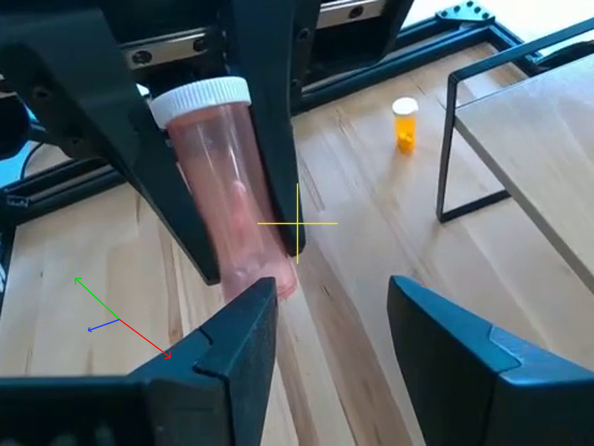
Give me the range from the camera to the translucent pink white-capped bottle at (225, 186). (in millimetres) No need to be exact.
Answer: Approximately 113 mm.
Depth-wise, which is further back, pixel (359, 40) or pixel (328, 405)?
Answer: Pixel (328, 405).
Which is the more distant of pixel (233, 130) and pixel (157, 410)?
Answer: Pixel (233, 130).
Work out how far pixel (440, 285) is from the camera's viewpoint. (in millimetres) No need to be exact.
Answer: Approximately 381 mm.
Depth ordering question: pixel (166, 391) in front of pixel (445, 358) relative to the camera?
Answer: Yes.
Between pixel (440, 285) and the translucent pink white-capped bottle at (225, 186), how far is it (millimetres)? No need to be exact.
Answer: Approximately 318 mm.
